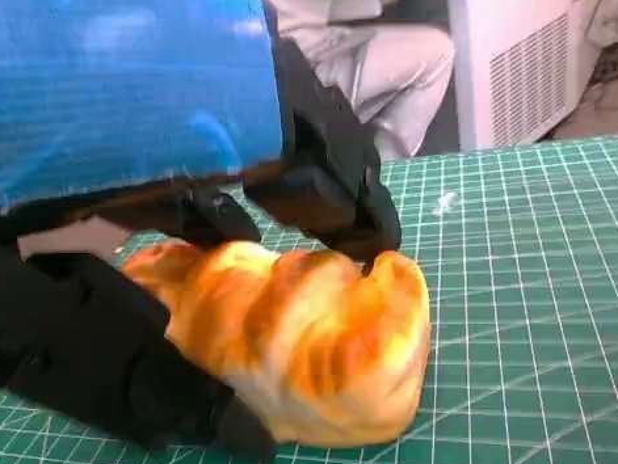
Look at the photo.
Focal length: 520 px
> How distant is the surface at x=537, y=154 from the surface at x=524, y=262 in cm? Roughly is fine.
10
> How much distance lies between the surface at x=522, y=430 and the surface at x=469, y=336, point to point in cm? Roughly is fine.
4
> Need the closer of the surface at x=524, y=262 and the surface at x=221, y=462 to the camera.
surface at x=221, y=462
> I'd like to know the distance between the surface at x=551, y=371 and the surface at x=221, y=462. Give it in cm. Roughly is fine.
10
